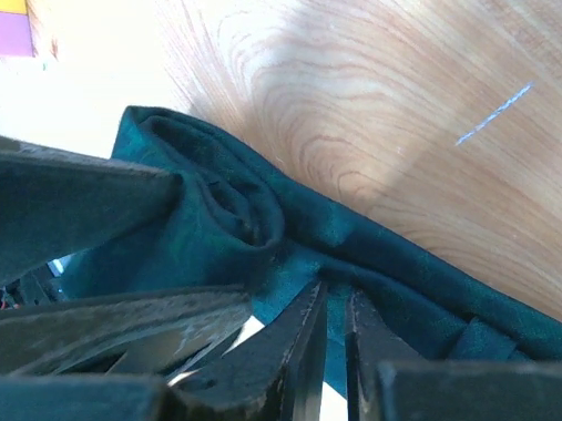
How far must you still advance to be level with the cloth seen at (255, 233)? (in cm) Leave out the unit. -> 0.6
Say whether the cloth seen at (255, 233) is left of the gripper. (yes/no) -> Yes.
